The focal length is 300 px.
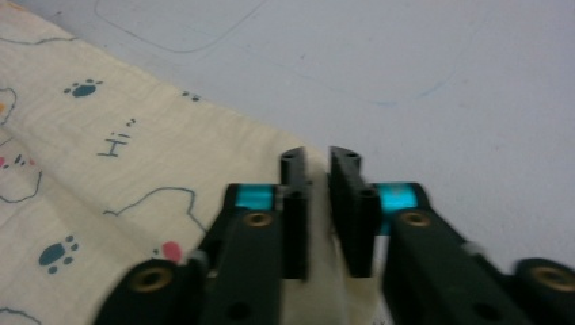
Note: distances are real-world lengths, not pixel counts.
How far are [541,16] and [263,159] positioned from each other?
174mm

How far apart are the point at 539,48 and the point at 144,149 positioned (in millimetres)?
196

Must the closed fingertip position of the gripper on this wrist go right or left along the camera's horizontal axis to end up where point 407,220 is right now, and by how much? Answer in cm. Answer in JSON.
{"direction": "right", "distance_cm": 1.9}

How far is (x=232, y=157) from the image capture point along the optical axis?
11.4 centimetres

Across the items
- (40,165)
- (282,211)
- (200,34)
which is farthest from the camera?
(200,34)

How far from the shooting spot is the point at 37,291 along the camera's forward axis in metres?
0.126

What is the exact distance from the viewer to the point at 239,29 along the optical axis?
19.7cm

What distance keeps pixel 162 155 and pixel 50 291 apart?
78 millimetres

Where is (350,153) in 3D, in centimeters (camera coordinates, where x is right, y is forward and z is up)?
(2.0, 9.4, 0.3)

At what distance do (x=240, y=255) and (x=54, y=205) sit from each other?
13.8 centimetres

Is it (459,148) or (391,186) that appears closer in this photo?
(391,186)

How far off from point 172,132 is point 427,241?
0.348ft

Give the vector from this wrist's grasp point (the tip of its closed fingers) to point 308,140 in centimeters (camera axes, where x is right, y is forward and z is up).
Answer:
(0.1, 3.0, 1.7)

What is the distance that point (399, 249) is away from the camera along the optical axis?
6.3 centimetres

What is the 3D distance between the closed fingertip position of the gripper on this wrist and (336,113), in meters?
0.050

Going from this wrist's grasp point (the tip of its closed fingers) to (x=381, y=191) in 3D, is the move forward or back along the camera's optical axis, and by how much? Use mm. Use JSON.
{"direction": "back", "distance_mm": 34}

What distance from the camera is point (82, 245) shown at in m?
0.122

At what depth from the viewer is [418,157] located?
129 millimetres

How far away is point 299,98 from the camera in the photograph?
15.7 cm

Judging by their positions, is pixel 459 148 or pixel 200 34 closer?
pixel 459 148

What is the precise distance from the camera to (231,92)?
0.167m

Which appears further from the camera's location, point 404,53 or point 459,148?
point 404,53

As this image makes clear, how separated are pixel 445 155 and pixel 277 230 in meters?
0.098

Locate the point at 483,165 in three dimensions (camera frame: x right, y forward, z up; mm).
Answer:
(82, 122, -2)

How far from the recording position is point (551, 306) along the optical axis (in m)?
0.047

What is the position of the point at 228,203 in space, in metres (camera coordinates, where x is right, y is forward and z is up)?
(-0.015, 0.075, -0.011)

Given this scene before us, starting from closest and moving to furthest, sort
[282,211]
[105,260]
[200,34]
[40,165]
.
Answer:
[282,211]
[105,260]
[40,165]
[200,34]
